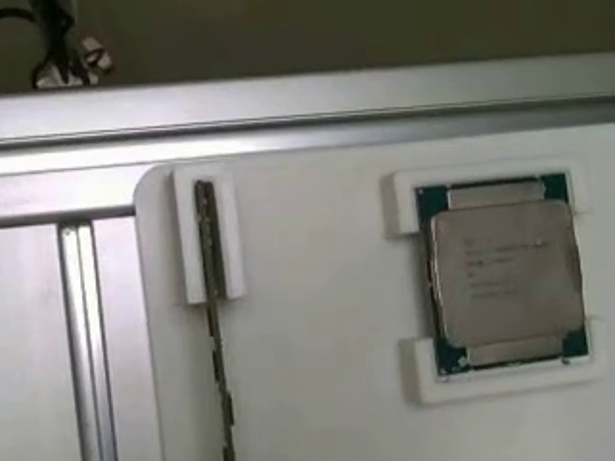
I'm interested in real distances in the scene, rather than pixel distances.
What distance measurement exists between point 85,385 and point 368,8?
3.437 ft

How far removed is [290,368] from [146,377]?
4.0 centimetres

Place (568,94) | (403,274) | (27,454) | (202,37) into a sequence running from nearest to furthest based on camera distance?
(27,454) → (403,274) → (568,94) → (202,37)

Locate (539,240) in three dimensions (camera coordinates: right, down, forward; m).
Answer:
(0.063, 0.003, 0.217)

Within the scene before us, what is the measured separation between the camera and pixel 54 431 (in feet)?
0.66

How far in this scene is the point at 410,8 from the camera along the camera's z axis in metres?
1.19

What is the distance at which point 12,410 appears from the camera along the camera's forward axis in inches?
7.79

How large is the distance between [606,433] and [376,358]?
0.240 ft

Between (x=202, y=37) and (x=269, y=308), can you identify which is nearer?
(x=269, y=308)

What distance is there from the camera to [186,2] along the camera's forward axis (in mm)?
1108

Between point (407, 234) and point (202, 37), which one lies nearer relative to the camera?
point (407, 234)

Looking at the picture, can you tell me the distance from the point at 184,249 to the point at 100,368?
49mm

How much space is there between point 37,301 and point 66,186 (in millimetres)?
33

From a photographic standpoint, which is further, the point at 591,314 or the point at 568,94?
the point at 568,94

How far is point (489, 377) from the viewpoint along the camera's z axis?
0.698ft

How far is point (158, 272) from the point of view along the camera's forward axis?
0.20m

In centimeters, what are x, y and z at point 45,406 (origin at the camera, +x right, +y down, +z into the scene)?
(-7.3, 4.9, 20.0)

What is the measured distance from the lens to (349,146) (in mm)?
226

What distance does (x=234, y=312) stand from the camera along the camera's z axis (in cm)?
20.8

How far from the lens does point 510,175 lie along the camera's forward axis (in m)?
0.22

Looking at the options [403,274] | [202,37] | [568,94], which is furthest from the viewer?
[202,37]

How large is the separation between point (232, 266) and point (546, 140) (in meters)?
0.11

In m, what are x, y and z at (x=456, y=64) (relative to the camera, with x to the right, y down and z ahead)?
(0.045, -0.051, 0.242)
